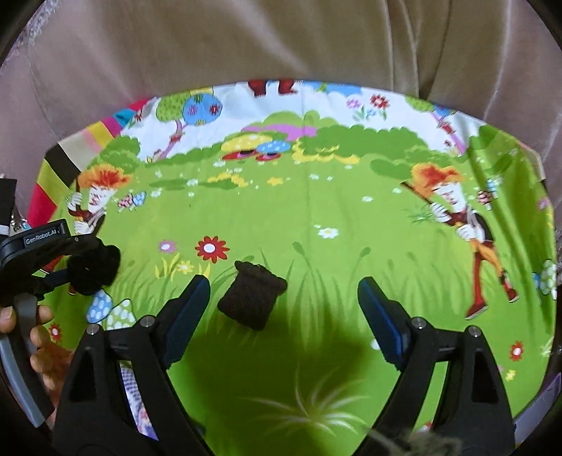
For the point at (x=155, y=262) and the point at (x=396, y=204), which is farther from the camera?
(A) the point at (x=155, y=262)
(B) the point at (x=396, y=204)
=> B
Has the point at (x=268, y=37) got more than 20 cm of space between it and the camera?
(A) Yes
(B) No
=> A
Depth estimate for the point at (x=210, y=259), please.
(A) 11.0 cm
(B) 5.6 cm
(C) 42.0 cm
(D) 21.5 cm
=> D
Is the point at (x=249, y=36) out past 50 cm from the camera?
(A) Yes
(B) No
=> B
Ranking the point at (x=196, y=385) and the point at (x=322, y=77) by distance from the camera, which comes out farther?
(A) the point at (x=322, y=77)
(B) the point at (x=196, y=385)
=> A
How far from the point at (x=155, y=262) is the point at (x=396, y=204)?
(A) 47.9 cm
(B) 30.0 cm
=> B
